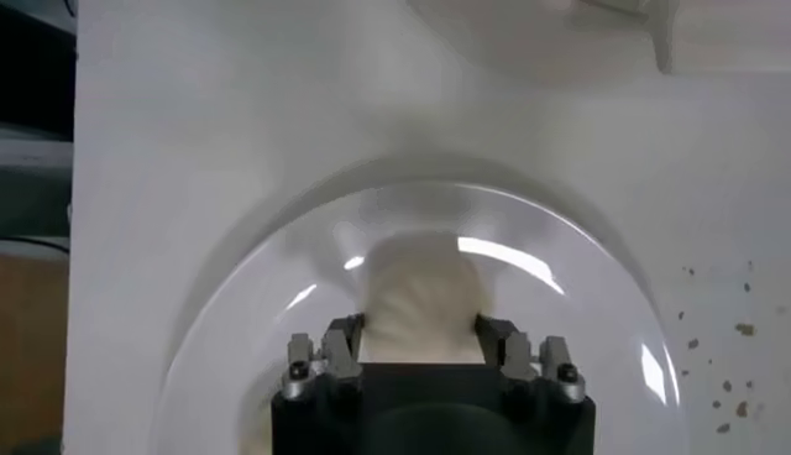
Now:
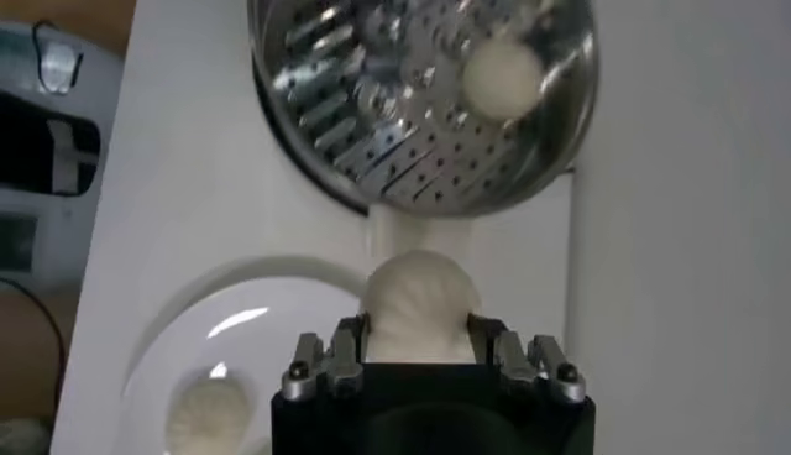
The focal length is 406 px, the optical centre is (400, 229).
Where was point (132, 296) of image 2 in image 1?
[157, 239]
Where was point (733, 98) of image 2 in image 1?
out of view
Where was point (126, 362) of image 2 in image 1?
[162, 356]
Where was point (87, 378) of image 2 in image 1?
[102, 385]
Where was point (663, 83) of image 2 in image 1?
out of view
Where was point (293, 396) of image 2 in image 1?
on the gripper
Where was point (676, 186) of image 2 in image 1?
out of view
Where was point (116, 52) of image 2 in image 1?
out of view
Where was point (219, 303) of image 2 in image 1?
[306, 242]
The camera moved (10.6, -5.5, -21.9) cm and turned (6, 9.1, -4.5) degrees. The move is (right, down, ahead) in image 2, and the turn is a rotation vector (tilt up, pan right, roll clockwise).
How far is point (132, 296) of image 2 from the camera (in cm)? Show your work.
In image 1: (157, 239)
Lens distortion: small
Without the rotation = (157, 239) rotated by (-6, -9.1, 4.5) degrees = (56, 261)
Shift in x = 56 - 132 = -76 px
Pixels from centre = 56 - 400 = -344 px
Depth = (focal length × move right - pixels from centre × move ahead) / shift = (406 × 10.6 - (-344) × (-21.9)) / (-76) = (4303.6 - 7533.6) / (-76) = -3230 / (-76) = 42.5 cm
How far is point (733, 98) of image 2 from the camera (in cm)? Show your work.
In image 1: out of view, so can't triangulate
Depth ≈ 41.0 cm
